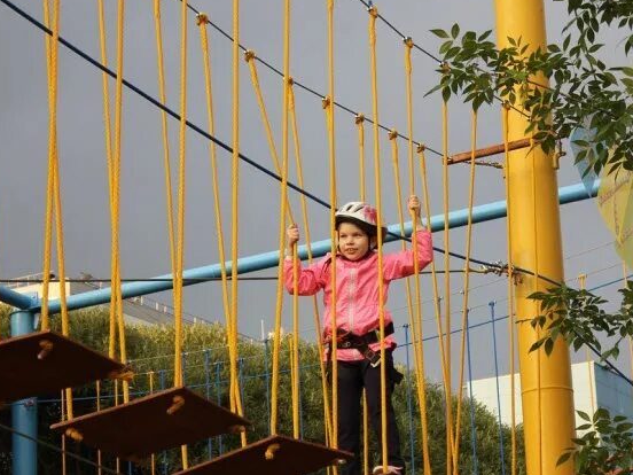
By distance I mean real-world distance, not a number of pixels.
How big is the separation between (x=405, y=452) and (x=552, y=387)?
18377 mm

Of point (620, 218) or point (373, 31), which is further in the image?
point (620, 218)

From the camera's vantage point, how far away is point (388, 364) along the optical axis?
1440cm

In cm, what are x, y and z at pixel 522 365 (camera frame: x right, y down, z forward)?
(99, 62, 1381)

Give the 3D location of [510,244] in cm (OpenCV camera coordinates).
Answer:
(95, 4, 1399)

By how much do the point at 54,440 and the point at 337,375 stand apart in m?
12.6

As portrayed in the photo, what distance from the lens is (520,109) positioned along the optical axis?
13670mm

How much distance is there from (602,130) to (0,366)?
3381 millimetres

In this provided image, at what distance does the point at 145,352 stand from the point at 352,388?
17.8 m

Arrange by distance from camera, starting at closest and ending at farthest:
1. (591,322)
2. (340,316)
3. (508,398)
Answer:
(591,322), (340,316), (508,398)

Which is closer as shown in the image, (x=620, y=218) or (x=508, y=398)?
(x=620, y=218)

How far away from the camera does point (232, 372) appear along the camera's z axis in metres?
11.2

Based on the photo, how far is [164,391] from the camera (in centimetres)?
998

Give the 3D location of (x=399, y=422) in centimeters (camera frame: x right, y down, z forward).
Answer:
(94, 210, 3251)

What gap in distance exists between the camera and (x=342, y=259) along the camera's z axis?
1519 cm

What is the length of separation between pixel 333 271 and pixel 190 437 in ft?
6.17

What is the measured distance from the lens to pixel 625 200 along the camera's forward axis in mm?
17023

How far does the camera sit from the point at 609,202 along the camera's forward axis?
17.0 m

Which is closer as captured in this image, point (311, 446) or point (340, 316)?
point (311, 446)

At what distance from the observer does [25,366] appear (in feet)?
32.3

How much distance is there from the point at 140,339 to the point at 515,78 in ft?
67.6

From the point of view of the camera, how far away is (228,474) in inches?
453

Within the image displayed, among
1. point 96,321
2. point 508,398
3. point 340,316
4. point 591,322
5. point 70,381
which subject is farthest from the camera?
point 508,398
